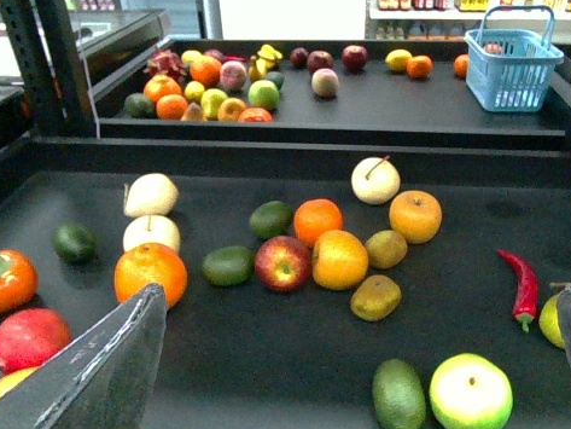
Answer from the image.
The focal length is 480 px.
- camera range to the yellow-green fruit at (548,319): 24 inches.
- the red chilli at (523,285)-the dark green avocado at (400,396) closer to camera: The dark green avocado.
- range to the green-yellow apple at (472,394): 19 inches.
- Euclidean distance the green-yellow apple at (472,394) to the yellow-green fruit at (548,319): 8 inches.
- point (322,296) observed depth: 28 inches.
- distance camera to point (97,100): 53 inches.
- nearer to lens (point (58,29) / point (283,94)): Point (58,29).
